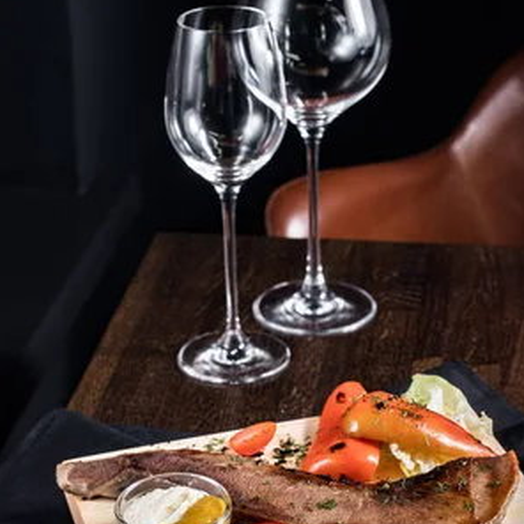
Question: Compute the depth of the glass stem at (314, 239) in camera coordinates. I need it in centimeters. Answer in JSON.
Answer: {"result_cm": 137.5}

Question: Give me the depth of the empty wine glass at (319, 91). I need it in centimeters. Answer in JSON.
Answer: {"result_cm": 131.9}

